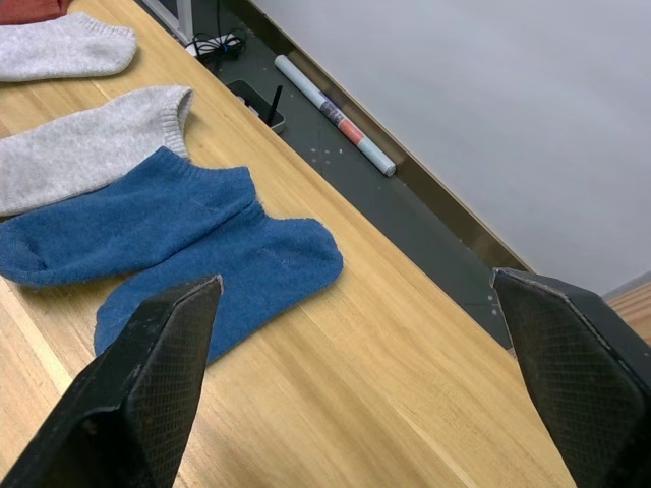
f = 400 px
Which sits closer to the camera, the spot at pixel 47,346 or the spot at pixel 150,326, in this frame?
=> Looking at the spot at pixel 47,346 and the spot at pixel 150,326, the camera sits closer to the spot at pixel 150,326.
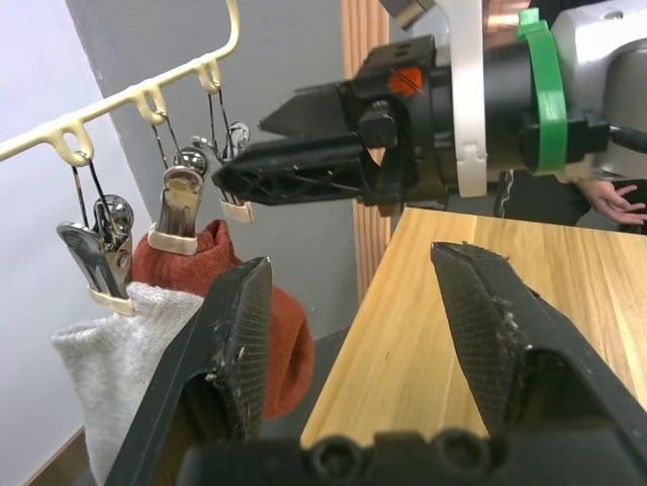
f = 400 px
Which sits closer to the camera, the spot at pixel 596,158 or the spot at pixel 383,328, in this frame?
=> Looking at the spot at pixel 596,158 and the spot at pixel 383,328, the camera sits closer to the spot at pixel 596,158.
